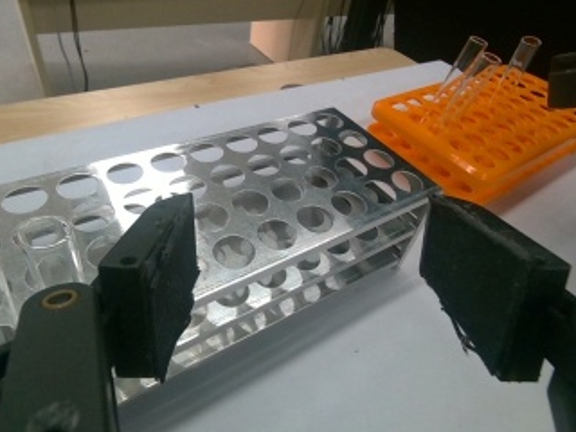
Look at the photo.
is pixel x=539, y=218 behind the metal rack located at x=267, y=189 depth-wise Yes.
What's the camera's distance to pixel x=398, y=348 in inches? 9.3 in.
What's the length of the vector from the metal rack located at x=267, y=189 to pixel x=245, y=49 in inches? 87.6 in.
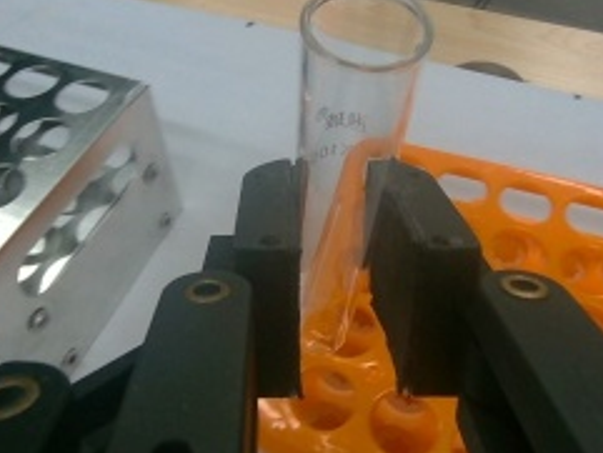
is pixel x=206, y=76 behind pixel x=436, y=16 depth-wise No.
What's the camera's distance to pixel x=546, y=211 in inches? 7.7 in.
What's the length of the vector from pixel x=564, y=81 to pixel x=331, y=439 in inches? 11.3 in.
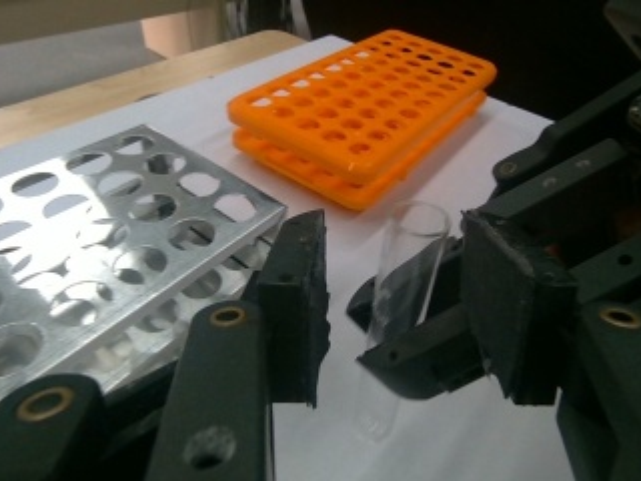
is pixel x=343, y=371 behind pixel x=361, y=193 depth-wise No.
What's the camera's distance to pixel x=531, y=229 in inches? 5.3 in.
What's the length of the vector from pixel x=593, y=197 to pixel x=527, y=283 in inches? 3.2 in.
